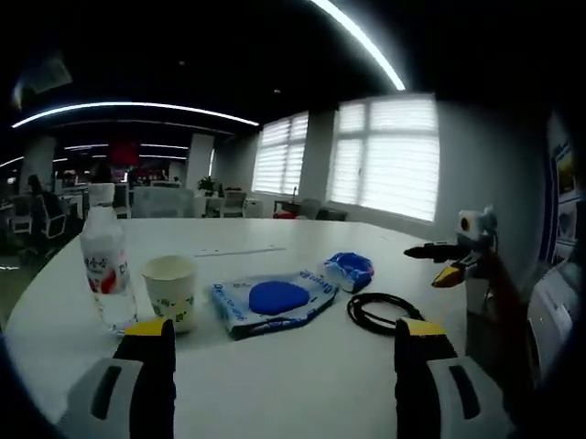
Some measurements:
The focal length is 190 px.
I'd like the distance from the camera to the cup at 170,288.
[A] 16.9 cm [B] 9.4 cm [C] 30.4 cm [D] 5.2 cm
A

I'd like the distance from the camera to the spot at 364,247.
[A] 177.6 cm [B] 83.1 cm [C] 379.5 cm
B

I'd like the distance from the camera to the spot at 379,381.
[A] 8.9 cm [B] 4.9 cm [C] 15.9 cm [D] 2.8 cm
C

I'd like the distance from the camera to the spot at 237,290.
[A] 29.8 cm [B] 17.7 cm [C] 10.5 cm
A

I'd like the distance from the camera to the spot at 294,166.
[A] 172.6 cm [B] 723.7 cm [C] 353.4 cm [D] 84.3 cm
C

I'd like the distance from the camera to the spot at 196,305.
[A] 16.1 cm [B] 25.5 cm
B

